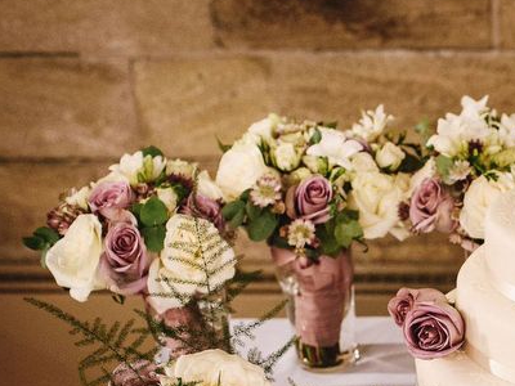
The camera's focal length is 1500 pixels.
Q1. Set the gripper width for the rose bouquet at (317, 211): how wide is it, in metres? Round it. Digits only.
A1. 0.18

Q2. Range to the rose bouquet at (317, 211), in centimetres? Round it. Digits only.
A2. 149

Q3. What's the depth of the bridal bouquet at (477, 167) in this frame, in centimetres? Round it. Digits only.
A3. 152

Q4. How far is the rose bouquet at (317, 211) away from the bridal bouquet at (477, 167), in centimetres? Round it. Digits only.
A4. 17

